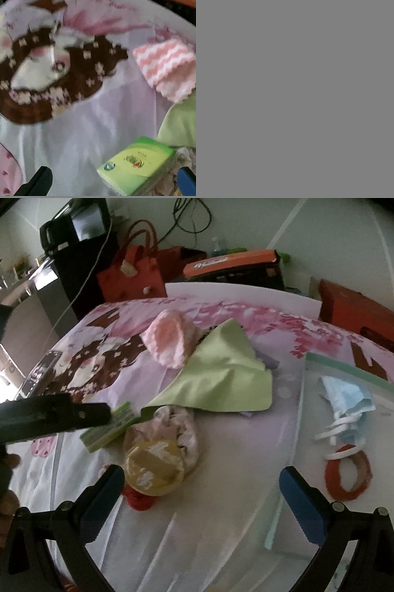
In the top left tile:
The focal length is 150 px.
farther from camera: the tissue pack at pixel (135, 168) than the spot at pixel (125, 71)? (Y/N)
N
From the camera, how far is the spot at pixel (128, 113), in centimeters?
17.6
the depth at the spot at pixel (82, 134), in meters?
0.155
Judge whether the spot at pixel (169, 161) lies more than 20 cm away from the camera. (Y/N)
N
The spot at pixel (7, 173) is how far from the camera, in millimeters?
120
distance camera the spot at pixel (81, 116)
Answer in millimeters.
165
